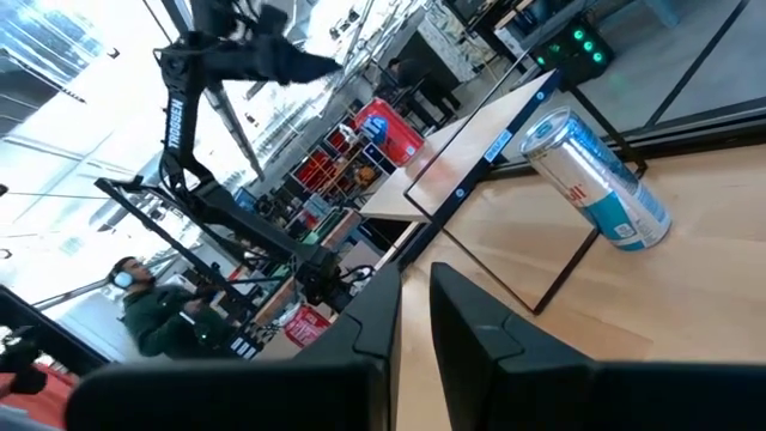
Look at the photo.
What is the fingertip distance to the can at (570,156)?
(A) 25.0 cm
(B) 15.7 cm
A
